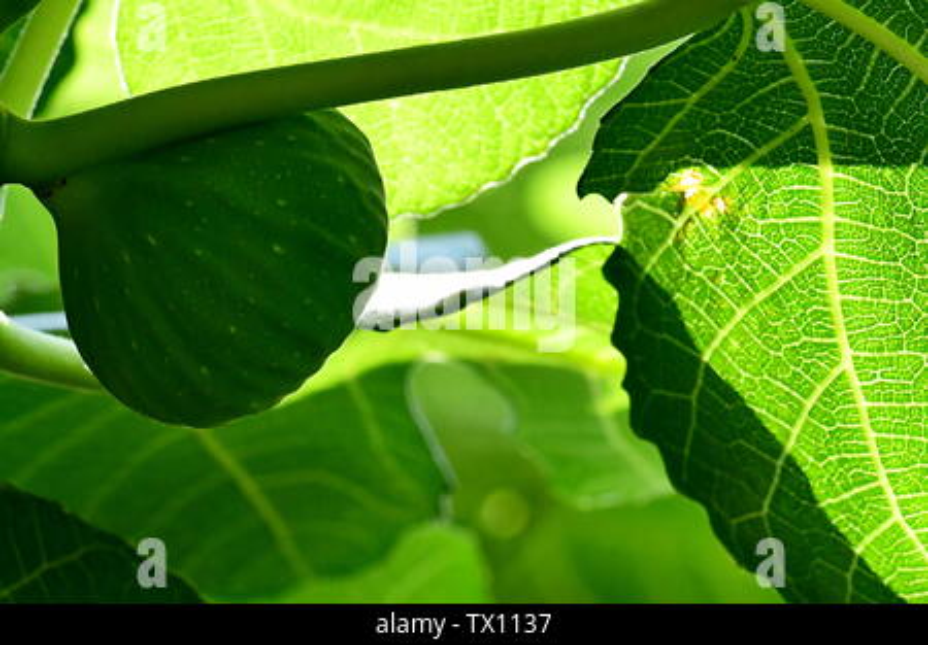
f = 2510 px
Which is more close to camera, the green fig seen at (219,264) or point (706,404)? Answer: The green fig seen at (219,264).
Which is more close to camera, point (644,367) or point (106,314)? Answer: Point (106,314).
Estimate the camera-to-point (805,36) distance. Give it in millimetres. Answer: About 369 mm.
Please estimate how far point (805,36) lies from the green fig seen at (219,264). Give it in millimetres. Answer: About 100 mm.
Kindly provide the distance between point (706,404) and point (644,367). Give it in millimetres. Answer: About 11 mm.
